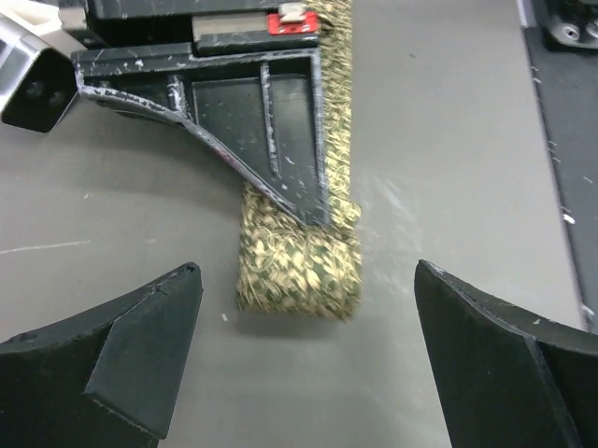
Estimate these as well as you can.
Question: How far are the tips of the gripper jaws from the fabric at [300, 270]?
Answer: 1.0 centimetres

